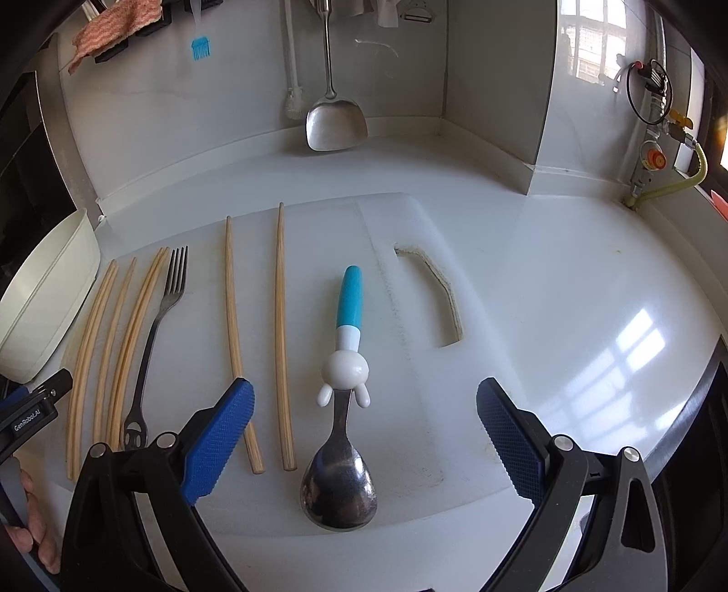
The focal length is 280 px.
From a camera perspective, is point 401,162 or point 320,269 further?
point 401,162

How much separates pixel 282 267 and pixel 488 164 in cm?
35.6

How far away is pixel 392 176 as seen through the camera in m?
0.329

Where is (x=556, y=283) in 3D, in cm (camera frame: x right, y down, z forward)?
(16.9, -2.4, 20.6)

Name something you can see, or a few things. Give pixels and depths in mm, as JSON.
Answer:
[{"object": "fork", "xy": [152, 337], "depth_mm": 165}, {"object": "spoon", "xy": [339, 482], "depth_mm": 101}]

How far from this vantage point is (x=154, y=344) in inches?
6.40

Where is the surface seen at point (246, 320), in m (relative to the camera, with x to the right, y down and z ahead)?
(-0.079, 0.006, 0.175)

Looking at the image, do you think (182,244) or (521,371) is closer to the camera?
(521,371)

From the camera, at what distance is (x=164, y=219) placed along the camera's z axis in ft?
0.998

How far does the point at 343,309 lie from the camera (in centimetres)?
16.1

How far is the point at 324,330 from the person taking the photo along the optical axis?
170 mm

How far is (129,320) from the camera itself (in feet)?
0.571

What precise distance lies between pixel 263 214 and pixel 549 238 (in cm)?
30.5

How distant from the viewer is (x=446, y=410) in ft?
0.447

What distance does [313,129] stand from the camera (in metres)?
0.360

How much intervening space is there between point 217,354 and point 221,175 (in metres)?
0.369

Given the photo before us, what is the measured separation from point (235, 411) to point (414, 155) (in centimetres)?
41.8

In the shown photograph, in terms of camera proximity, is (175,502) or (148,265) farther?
(148,265)
